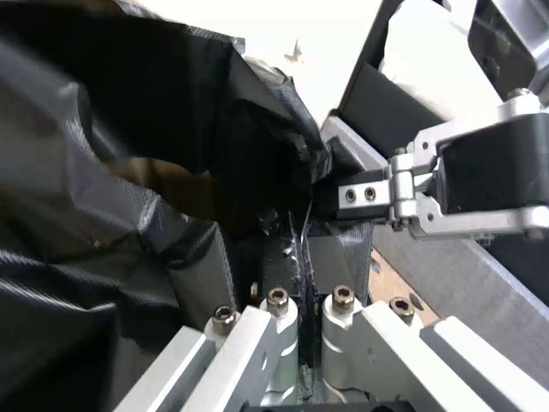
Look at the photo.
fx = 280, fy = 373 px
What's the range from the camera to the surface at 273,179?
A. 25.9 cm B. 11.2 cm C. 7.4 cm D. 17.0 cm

B

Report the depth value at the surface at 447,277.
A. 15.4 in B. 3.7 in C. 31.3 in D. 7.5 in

C

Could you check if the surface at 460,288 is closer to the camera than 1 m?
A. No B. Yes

B

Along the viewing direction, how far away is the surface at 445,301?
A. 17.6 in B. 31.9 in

B

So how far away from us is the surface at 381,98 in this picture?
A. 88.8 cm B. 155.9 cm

A

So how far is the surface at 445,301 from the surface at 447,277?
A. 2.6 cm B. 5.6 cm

B

